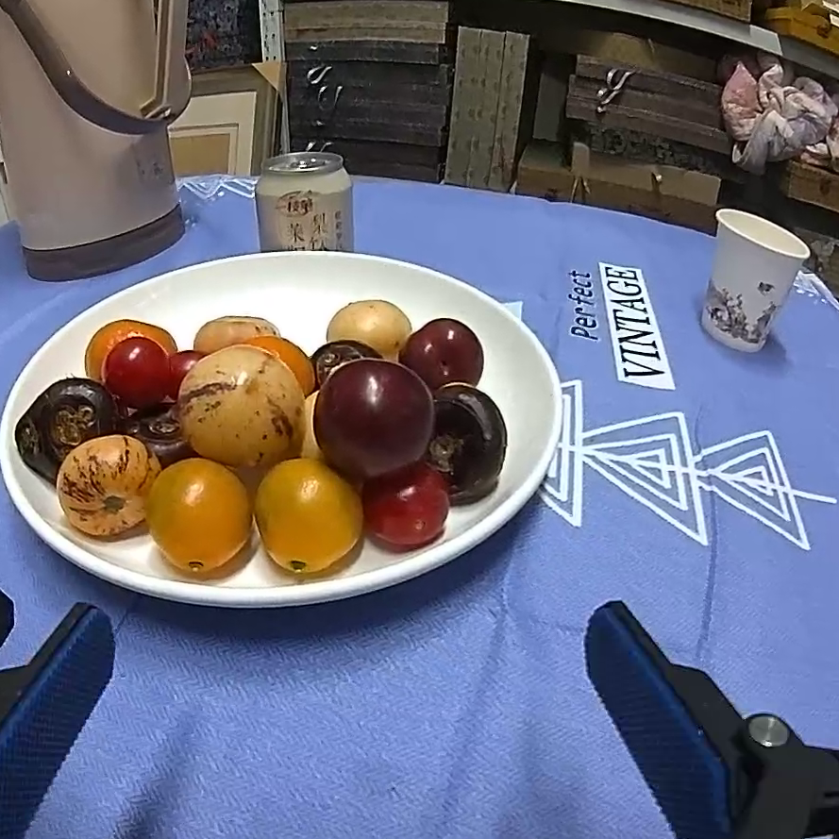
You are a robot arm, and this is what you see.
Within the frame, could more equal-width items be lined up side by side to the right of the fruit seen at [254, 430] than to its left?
Yes.
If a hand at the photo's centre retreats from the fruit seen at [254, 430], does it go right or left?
Right.
